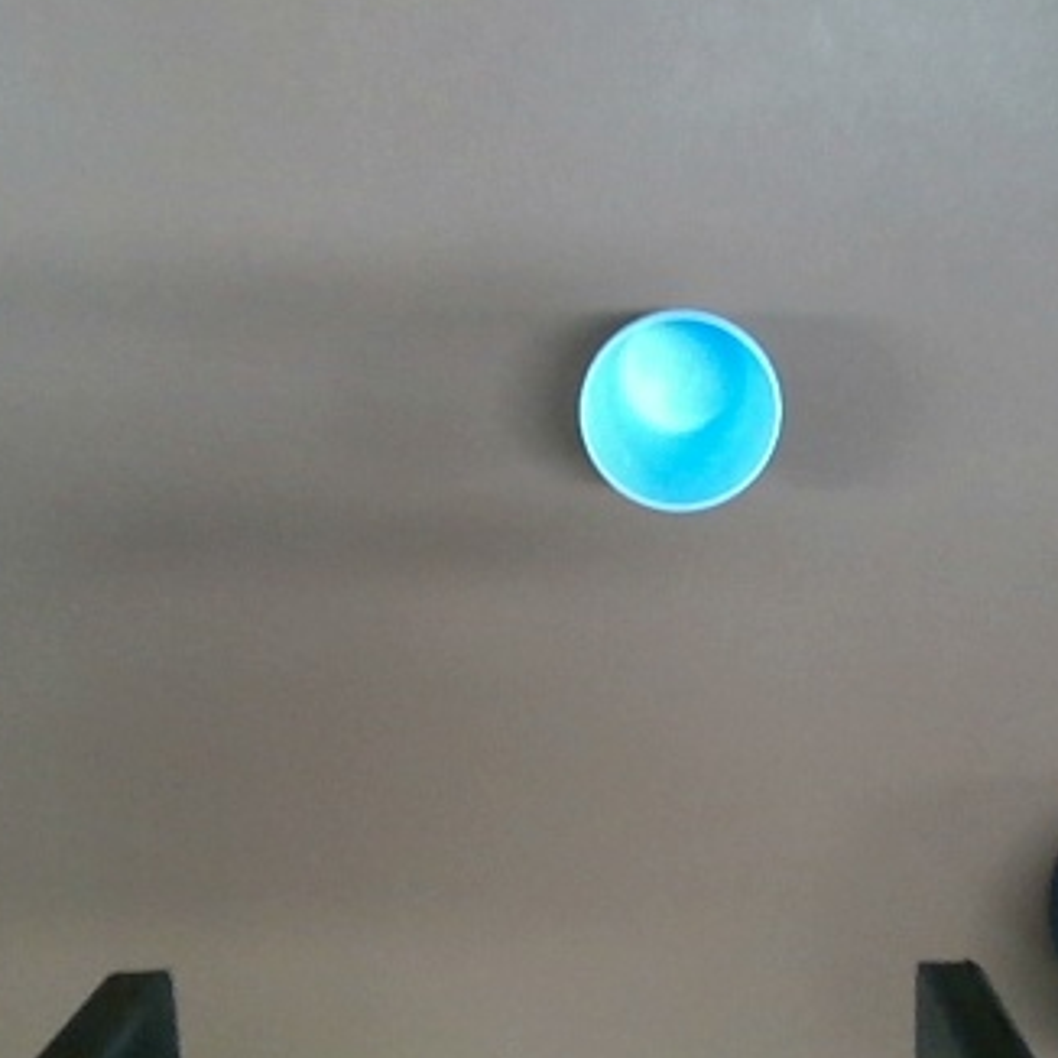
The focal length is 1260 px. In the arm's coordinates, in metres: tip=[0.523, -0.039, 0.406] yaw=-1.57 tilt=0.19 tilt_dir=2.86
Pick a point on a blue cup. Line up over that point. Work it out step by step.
Blue cup: at (679, 413)
Where the gripper would land: (647, 386)
Offset right in the image ≈ 0.014 m
Offset up in the image ≈ -0.012 m
Image right, in the arm's axes = (cos(yaw), sin(yaw)) = (cos(-1.57), sin(-1.57)) = (0.001, -1.000)
Image up, in the arm's axes = (-sin(yaw), cos(yaw)) = (1.000, 0.001)
Move = offset right * image right + offset up * image up = 0.014 * (0.001, -1.000) + (-0.012) * (1.000, 0.001) = (-0.012, -0.014) m
New position = tip + move = (0.523, -0.039) + (-0.012, -0.014) = (0.511, -0.053) m
Distance to move = sqrt((-0.012)^2 + (-0.014)^2) = 0.018 m
Lined up before moving (within 0.02 m)? 0.018 < 0.02, so yes
